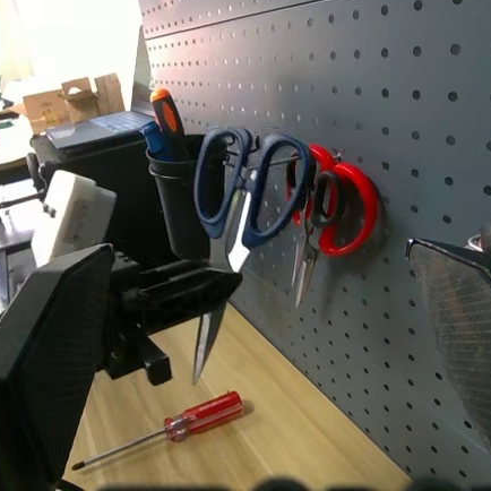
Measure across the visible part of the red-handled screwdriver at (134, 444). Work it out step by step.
Physical span ≈ 17.8 cm
Endpoints: (73, 470), (241, 401)
Span in the image = √((241 − 73)² + (470 − 401)²) = 182 px
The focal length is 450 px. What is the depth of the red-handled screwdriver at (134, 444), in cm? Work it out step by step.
Depth = focal length × physical span / span in the image = 450 × 17.8 / 182 = 44.0 cm
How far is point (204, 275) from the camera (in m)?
0.28
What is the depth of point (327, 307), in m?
0.41
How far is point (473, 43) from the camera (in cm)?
21.4
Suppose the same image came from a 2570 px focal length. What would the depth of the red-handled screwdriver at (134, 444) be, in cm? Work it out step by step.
Depth = focal length × physical span / span in the image = 2570 × 17.8 / 182 = 251.4 cm
